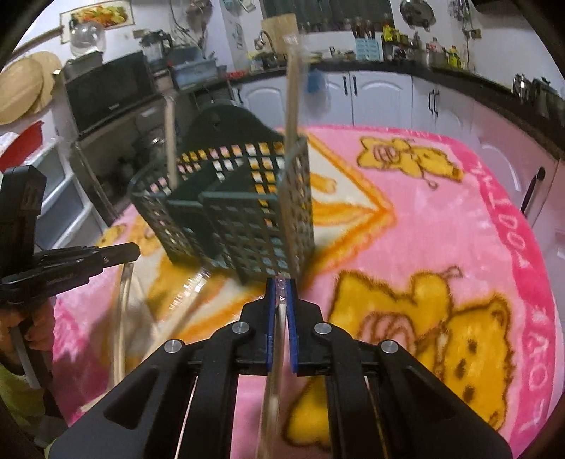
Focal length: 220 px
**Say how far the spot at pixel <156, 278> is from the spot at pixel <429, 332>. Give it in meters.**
Around 0.312 meters

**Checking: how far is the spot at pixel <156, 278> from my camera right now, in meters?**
Around 0.247 meters

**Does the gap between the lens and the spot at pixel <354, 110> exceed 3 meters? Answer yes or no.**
No

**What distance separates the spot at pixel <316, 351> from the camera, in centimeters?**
Around 6.8 centimeters

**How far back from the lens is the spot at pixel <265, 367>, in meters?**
Around 0.062 meters

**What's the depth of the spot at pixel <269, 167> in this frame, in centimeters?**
Around 20.2 centimeters

